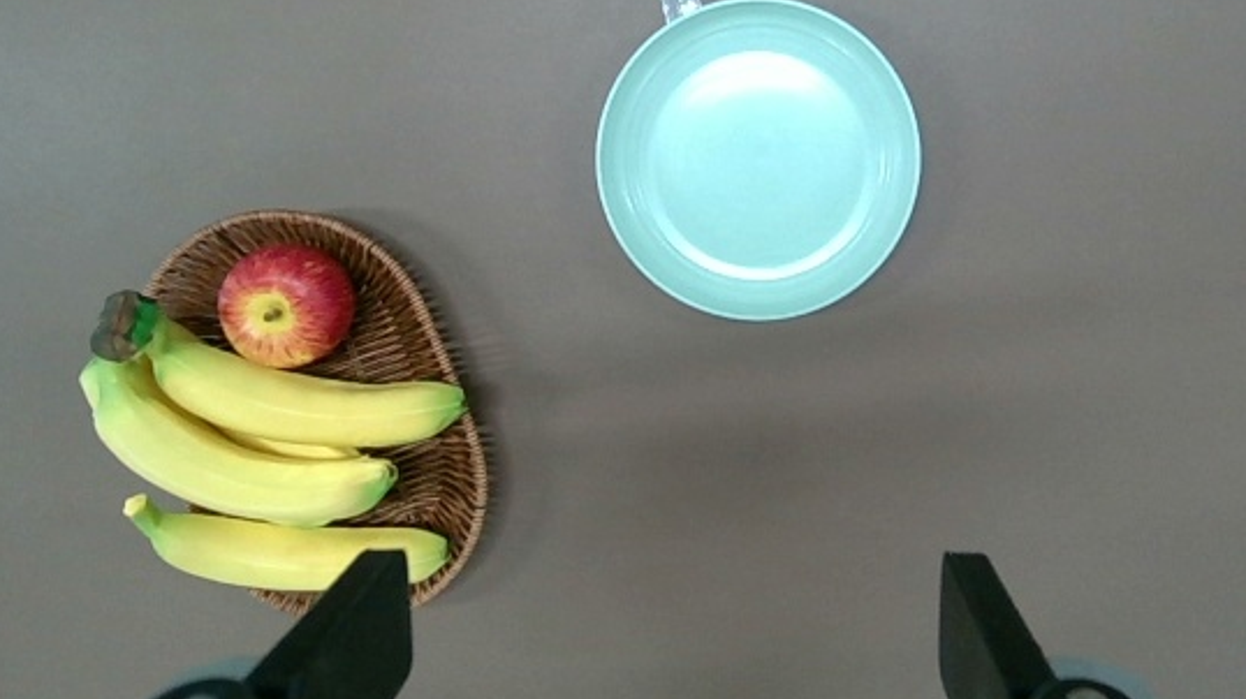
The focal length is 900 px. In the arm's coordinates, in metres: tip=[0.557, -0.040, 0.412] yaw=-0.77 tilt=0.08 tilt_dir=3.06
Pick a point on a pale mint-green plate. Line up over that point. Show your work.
Pale mint-green plate: pixel (760, 158)
Spot straight below the gripper: (759, 240)
Offset right in the picture ≈ 0.002 m
Offset up in the picture ≈ 0.051 m
Picture right, in the arm's axes = (cos(yaw), sin(yaw)) = (cos(-0.77), sin(-0.77)) = (0.718, -0.696)
Picture up, in the arm's axes = (-sin(yaw), cos(yaw)) = (0.696, 0.718)
Move = offset right × picture right + offset up × picture up = 0.002 × (0.718, -0.696) + 0.051 × (0.696, 0.718) = (0.037, 0.035) m
Goal = tip + move = (0.557, -0.040) + (0.037, 0.035) = (0.594, -0.005) m
Length of the move = √(0.037² + 0.035²) = 0.051 m
Lined up before moving (within 0.02 m)? 0.051 ≥ 0.02, so no
